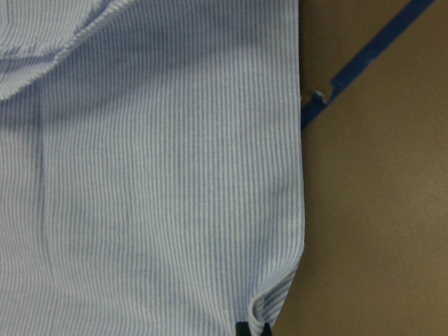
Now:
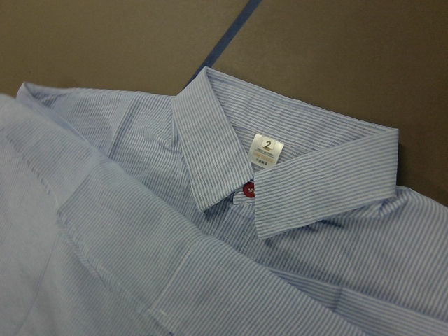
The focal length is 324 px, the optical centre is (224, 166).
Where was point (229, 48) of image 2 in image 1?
out of view
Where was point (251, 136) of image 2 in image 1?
out of view
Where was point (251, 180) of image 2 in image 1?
out of view
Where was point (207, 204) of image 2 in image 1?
out of view
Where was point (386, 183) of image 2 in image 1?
out of view
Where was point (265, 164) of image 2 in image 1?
out of view
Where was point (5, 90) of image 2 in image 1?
out of view
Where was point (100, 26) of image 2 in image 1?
out of view
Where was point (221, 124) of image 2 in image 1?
out of view
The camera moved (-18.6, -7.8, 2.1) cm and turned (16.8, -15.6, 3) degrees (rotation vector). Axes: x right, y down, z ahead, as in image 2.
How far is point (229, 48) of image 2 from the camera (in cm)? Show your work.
In image 1: out of view, so can't triangulate
Estimated depth ≈ 28.9 cm
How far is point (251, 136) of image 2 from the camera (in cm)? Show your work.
In image 1: out of view, so can't triangulate
Estimated depth ≈ 26.9 cm
